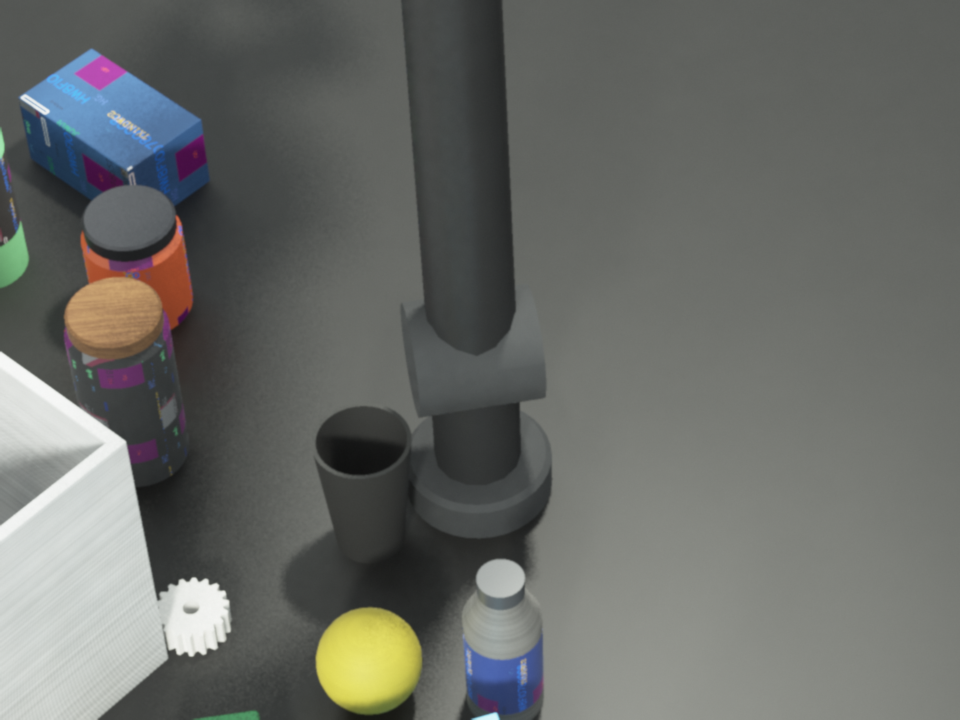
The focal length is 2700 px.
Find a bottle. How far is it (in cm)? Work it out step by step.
Location: (503, 645)
Opposite edges: (463, 640), (542, 638)
Size in pixels = √((542 − 463)² + (640 − 638)²) = 79 px
True size ≈ 5.0 cm
Depth = focal length × true size ÷ size in pixels = 2700 × 5.0 ÷ 79 = 170.9 cm
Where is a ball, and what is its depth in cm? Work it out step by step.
Location: (369, 661)
Opposite edges: (316, 661), (421, 661)
Size in pixels = 421 − 316 = 105 px
True size ≈ 6.7 cm
Depth = focal length × true size ÷ size in pixels = 2700 × 6.7 ÷ 105 = 172.3 cm
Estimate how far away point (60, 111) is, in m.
2.06
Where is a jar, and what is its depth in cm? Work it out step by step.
Location: (128, 373)
Opposite edges: (75, 390), (177, 373)
Size in pixels = √((177 − 75)² + (390 − 373)²) = 103 px
True size ≈ 7.0 cm
Depth = focal length × true size ÷ size in pixels = 2700 × 7.0 ÷ 103 = 183.5 cm
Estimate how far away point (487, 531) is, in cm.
184.4
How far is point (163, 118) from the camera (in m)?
2.06
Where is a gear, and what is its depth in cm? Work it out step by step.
Location: (194, 616)
Opposite edges: (189, 582), (201, 652)
Size in pixels = √((201 − 189)² + (652 − 582)²) = 71 px
True size ≈ 4.9 cm
Depth = focal length × true size ÷ size in pixels = 2700 × 4.9 ÷ 71 = 186.3 cm
